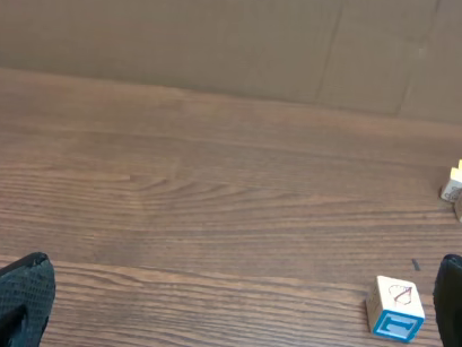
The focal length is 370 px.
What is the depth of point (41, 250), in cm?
29.5
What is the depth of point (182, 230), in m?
0.34
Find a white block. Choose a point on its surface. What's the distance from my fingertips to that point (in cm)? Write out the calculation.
Where the fingertips would meet: at (236, 274), depth ≈ 9.5 cm
White block: at (394, 311), depth ≈ 25.7 cm
Forward = object depth − fingertip depth = 25.7 − 9.5 = 16.2 cm
Right of the fingertips ≈ 11.0 cm
Down from the fingertips ≈ 8.4 cm
Distance = √(forward² + right² + down²) = √(16.2² + 11.0² + 8.4²) = 21.3 cm
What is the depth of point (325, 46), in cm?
58.4
